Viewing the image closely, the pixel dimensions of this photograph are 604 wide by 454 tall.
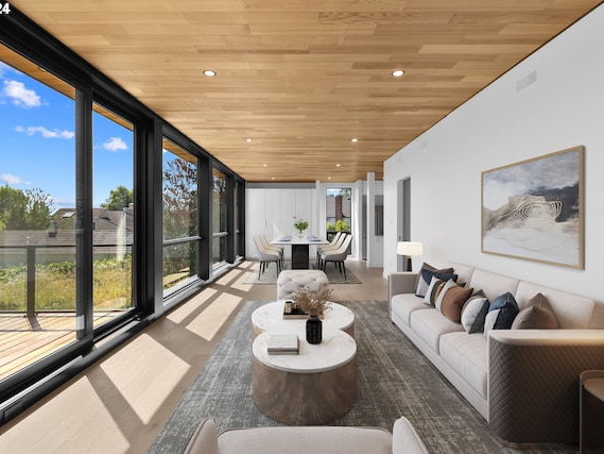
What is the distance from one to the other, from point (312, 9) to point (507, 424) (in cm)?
297

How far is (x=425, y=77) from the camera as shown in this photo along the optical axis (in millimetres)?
3131

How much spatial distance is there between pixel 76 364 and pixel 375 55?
383 cm

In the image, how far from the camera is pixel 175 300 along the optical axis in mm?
5039

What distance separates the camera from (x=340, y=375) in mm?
2133

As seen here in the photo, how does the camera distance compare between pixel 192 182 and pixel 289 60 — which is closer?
pixel 289 60

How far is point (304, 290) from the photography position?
103 inches

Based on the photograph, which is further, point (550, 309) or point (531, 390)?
point (550, 309)

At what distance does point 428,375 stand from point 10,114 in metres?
4.03

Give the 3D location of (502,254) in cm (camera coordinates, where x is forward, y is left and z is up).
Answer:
(313, -203, -28)

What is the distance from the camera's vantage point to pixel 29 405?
2.29m

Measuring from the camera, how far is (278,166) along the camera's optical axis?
8202 millimetres

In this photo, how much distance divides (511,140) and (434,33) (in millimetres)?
1385

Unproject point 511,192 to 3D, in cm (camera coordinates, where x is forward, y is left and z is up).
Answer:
(301, -204, 33)

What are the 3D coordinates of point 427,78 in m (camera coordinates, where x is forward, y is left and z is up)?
(3.15, -1.28, 1.52)

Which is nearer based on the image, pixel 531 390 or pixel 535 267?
pixel 531 390

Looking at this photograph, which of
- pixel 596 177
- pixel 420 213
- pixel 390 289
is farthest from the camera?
pixel 420 213

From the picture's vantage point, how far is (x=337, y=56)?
2.72m

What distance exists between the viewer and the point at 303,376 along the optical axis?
205 cm

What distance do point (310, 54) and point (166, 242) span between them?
3623 millimetres

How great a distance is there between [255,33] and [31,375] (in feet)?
10.6

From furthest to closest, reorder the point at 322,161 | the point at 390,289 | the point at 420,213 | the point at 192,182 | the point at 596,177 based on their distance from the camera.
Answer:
the point at 322,161 → the point at 192,182 → the point at 420,213 → the point at 390,289 → the point at 596,177

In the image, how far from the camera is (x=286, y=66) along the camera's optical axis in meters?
2.90
